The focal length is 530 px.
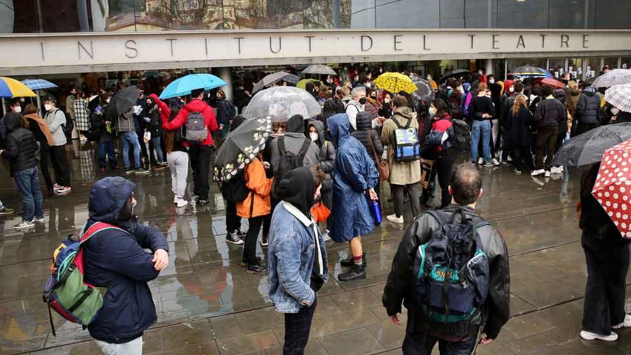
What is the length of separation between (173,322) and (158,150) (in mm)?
7856

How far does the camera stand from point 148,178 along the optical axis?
448 inches

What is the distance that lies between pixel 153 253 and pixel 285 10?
15.0m

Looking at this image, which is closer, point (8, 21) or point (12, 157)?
point (12, 157)

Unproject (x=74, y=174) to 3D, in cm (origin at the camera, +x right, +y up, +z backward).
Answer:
(-547, 6, -1209)

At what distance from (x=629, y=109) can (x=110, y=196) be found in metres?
5.05

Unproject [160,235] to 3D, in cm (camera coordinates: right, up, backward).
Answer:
(-100, -37, -344)

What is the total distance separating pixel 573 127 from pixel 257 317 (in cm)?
809

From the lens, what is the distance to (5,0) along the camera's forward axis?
1461cm

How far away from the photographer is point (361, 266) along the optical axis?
591 cm

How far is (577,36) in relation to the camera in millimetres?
22044

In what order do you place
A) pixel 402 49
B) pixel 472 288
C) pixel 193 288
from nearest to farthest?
pixel 472 288 → pixel 193 288 → pixel 402 49

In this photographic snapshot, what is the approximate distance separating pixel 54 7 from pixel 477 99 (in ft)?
38.7

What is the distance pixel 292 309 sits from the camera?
3542 millimetres

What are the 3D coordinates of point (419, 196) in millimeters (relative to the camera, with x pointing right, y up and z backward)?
(1701, -303, -8722)

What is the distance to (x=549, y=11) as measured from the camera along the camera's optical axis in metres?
21.2

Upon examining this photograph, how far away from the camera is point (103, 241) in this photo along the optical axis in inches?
119

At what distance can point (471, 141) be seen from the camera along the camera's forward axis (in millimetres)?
11498

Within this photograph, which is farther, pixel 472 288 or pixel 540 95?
pixel 540 95

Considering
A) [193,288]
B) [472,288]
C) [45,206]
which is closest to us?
[472,288]

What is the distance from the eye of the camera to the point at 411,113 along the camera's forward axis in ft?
24.3

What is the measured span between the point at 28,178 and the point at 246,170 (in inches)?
161
